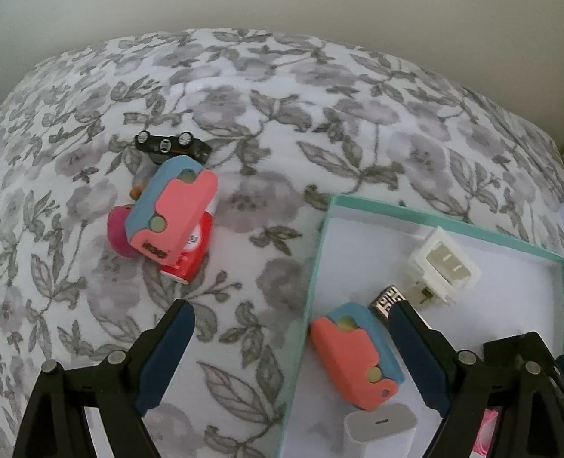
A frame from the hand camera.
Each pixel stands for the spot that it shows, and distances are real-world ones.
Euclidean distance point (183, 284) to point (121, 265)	5.8 cm
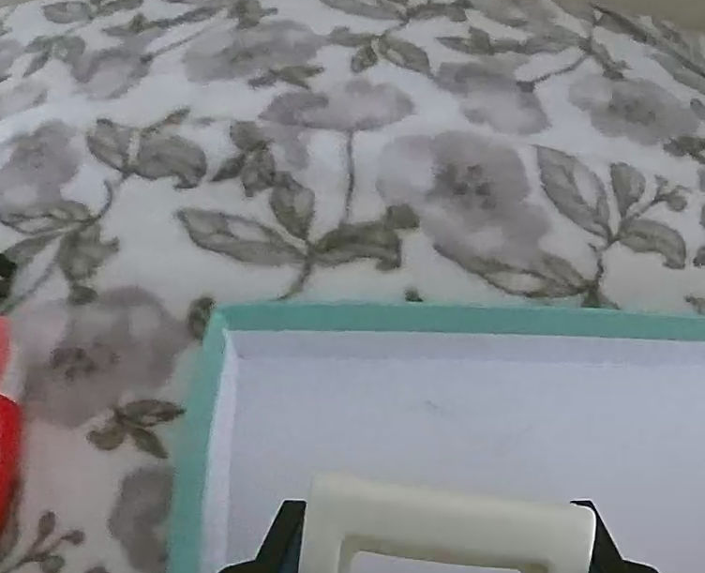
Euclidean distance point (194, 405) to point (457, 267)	11.2 cm
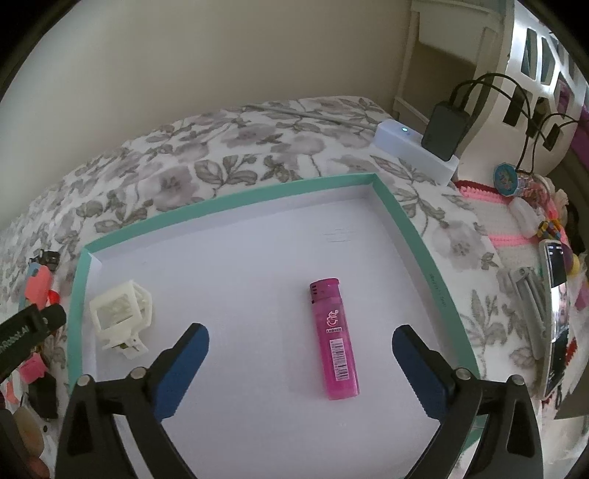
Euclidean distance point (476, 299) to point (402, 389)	11.0 cm
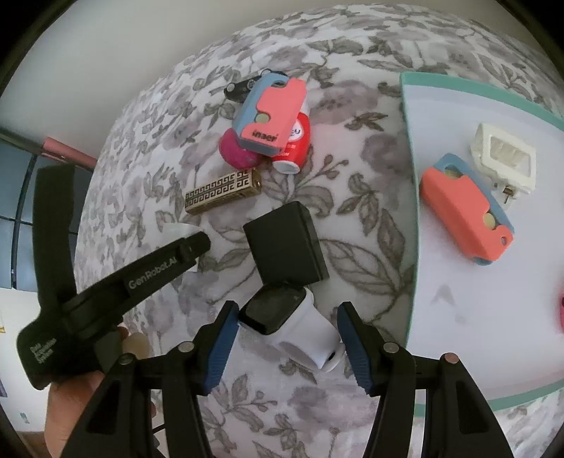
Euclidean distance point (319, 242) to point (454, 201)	9.5 cm
